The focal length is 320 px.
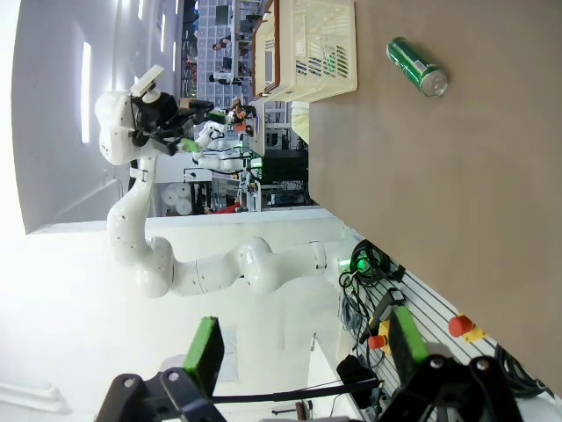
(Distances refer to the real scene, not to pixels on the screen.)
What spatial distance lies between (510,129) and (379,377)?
863 millimetres

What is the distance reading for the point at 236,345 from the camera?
1867mm

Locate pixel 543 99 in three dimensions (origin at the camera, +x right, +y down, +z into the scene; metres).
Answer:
(0.300, -0.133, 0.252)

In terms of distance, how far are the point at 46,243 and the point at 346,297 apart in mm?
1711

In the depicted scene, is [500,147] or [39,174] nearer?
[500,147]

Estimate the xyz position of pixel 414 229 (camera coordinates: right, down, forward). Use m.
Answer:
(0.247, 0.022, 0.554)

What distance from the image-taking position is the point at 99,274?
1632 millimetres

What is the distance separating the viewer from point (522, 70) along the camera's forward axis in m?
0.27

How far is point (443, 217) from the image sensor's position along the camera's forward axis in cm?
47.0

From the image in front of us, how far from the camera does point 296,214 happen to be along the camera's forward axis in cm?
199.1

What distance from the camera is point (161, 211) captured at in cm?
481.1

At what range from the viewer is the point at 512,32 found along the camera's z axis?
0.27 meters

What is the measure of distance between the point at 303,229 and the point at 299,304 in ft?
1.52

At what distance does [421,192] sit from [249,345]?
1.66 meters

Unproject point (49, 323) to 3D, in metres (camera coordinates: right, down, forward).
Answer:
(-1.523, 0.698, 1.614)

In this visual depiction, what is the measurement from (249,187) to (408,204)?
2246 millimetres

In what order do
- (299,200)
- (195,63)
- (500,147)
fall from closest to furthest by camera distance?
(500,147), (299,200), (195,63)

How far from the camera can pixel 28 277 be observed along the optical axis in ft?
5.07

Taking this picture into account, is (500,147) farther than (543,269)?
Yes

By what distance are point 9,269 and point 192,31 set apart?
417.6 centimetres

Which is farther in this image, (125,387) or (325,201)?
(325,201)

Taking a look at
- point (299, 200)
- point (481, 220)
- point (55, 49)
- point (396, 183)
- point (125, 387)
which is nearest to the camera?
point (125, 387)

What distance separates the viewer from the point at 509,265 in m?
0.33
